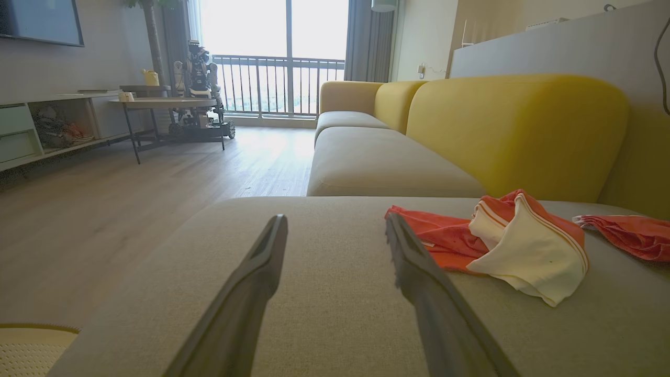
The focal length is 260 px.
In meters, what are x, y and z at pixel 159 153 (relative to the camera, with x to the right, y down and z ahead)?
(-1.567, -0.409, 2.248)

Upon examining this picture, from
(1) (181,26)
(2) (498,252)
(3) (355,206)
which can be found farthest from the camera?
(1) (181,26)

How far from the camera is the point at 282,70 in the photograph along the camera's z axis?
3763 mm

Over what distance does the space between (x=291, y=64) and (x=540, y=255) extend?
410.4 centimetres

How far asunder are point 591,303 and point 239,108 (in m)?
4.315

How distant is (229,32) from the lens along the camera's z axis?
11.645 feet

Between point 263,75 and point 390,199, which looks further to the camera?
point 263,75

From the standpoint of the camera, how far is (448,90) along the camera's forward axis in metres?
1.228

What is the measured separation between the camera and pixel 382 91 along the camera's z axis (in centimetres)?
255.6

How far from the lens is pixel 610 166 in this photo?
0.706m

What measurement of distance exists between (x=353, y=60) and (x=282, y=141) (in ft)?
5.452

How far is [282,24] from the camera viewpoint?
139.56 inches

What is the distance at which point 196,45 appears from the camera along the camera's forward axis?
2.523 meters

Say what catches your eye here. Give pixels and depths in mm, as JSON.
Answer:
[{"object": "table", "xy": [167, 104], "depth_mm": 2012}, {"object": "garment", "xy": [502, 241], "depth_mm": 306}]

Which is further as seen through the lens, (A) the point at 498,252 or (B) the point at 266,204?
(B) the point at 266,204

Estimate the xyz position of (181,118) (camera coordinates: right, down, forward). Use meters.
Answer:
(-1.694, -0.902, 2.793)

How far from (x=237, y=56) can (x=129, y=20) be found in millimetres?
1331

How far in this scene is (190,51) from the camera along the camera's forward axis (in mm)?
2515
